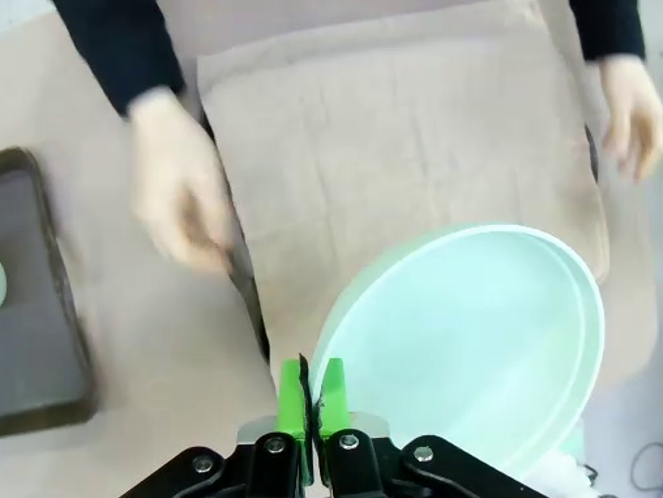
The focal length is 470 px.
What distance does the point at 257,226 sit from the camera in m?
0.446

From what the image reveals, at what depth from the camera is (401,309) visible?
0.498 feet

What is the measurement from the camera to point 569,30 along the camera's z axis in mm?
501

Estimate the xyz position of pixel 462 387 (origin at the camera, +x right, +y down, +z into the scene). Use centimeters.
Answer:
(4.9, 5.2, 16.7)

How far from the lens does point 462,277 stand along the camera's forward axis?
151 mm

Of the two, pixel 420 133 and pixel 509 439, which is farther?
pixel 420 133

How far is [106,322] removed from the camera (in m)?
0.441

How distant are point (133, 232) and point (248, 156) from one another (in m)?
0.137

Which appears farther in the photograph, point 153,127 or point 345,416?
point 153,127

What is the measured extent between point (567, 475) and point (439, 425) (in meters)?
0.582

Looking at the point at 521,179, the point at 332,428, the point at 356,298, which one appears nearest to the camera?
the point at 332,428

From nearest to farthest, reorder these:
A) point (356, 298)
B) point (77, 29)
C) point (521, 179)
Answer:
point (356, 298)
point (77, 29)
point (521, 179)

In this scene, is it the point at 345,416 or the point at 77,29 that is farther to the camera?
the point at 77,29

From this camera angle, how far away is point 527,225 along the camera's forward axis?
0.489m

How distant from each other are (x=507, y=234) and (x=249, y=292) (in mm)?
330

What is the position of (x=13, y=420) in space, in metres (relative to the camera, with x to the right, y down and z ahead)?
(-0.353, 0.187, 0.417)

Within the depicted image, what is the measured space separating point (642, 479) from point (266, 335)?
6.842 ft

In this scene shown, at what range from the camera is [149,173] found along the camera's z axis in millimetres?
339

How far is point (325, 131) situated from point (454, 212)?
6.15 inches

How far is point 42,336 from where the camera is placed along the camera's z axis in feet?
1.402

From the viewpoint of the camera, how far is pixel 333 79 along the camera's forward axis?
1.473 ft

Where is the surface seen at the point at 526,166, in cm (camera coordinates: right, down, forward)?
(21.6, -9.2, 49.0)

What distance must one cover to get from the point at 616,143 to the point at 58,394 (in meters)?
0.641
